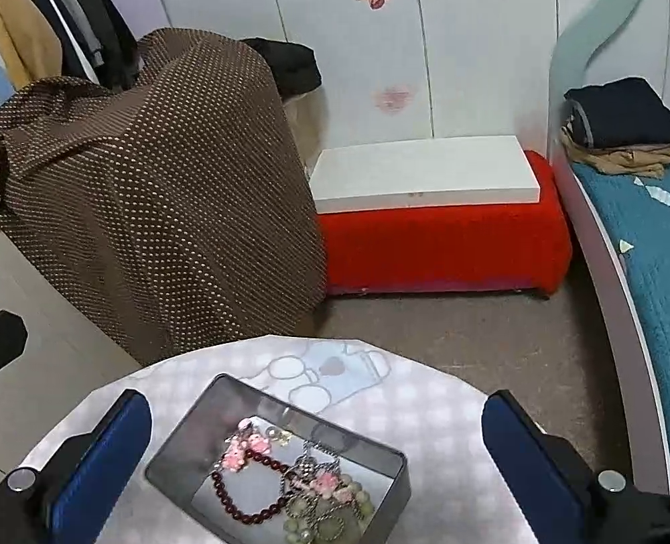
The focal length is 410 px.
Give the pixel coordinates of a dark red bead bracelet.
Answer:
[250, 502]

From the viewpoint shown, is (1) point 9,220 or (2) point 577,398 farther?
(2) point 577,398

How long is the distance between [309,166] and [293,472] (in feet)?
3.367

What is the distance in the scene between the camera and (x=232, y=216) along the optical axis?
74.8 cm

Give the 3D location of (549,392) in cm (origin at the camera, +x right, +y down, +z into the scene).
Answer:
(57.0, 31.5, 95.5)

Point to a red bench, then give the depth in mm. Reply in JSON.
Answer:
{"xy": [444, 244], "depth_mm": 1075}

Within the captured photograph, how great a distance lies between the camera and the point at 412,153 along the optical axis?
1.180 metres

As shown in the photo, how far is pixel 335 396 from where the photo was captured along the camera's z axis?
12.45 inches

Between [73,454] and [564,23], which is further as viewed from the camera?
[564,23]

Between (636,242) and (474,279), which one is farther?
(474,279)

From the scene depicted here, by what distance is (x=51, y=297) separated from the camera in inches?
32.27

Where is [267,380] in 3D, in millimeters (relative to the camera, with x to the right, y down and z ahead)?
(-57, 92, 341)

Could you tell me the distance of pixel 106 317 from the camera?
900 mm

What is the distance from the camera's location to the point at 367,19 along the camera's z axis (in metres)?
1.002

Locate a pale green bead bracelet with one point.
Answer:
[327,539]

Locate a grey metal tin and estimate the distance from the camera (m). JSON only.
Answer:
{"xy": [183, 432], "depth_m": 0.249}

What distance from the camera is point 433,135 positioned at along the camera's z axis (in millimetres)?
1227

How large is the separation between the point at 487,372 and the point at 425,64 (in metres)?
0.881

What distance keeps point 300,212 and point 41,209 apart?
59.5 centimetres

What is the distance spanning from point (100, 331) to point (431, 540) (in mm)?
1020

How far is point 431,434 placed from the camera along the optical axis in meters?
0.277

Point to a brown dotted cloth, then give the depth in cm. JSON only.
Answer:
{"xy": [169, 191], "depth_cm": 59.8}
